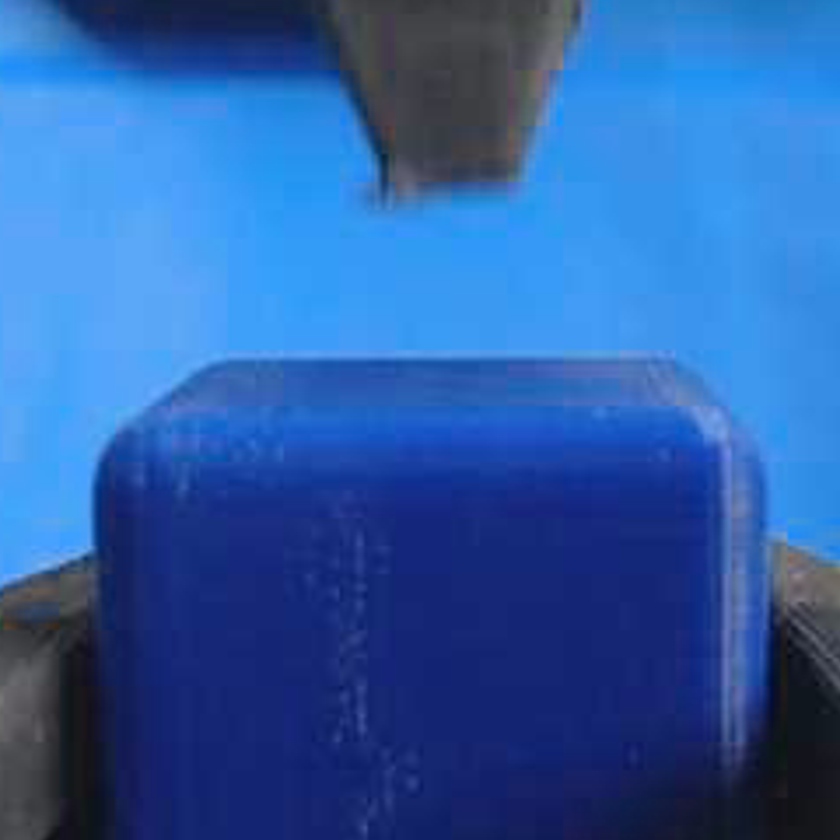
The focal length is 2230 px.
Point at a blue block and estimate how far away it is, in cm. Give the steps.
Pixel: (439, 607)
Opposite edges: (106, 724), (761, 724)
Span in the image = 761 - 106 = 655 px
Actual span ≈ 3.7 cm
Depth = focal length × actual span / span in the image = 2230 × 3.7 / 655 = 12.6 cm
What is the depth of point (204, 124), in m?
0.55
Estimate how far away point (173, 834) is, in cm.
12.5
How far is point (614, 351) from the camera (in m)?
0.51
